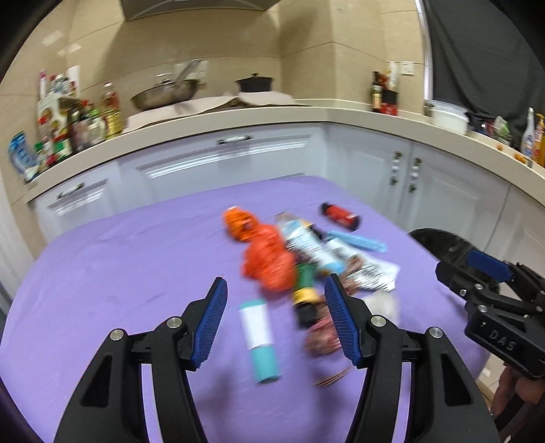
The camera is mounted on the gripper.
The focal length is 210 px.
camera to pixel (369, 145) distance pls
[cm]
66.0 centimetres.
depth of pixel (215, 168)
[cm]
67.5 centimetres.
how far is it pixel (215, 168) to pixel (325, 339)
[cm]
65.8 centimetres.
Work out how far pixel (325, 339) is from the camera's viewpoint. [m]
0.139 metres.
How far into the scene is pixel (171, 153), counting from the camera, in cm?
57.2 centimetres.
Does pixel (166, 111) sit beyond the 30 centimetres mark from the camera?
Yes.
